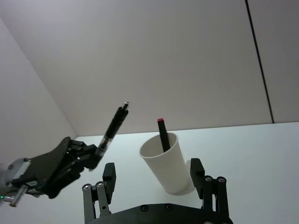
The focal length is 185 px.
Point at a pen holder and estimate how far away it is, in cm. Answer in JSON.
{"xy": [166, 163], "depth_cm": 36.1}
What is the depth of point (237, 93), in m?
0.484
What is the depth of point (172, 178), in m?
0.379
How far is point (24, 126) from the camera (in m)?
0.789
